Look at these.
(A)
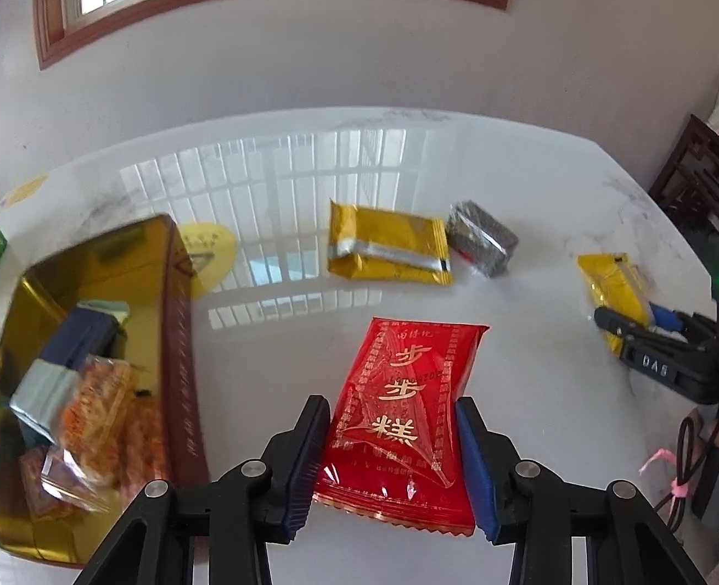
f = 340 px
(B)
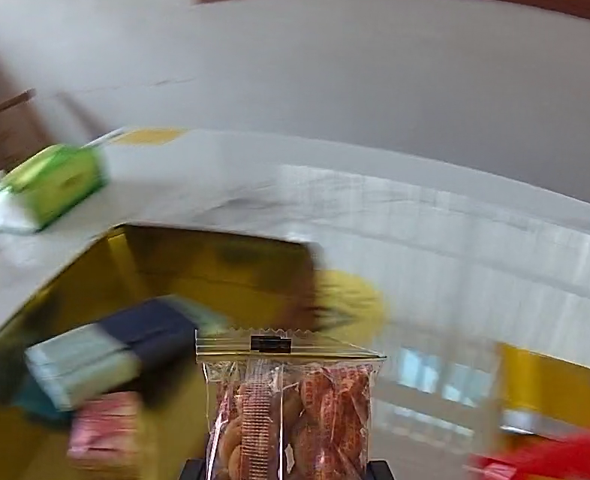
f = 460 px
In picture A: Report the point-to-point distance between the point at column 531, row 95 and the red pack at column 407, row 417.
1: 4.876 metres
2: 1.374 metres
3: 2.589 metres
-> 2
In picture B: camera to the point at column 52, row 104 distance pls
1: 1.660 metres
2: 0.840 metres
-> 1
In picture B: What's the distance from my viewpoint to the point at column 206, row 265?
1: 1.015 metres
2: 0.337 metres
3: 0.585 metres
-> 2
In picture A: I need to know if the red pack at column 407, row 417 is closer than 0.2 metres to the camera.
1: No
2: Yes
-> 2
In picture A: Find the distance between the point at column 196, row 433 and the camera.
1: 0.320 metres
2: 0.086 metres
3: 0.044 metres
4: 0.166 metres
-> 4
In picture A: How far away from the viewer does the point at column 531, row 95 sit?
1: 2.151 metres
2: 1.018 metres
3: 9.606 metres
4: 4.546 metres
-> 2
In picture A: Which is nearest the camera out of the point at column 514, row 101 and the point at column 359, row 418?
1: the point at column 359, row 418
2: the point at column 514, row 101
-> 1
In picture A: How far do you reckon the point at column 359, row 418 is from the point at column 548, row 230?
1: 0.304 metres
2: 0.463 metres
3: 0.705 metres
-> 1
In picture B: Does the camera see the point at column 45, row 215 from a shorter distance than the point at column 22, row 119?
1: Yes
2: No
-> 1
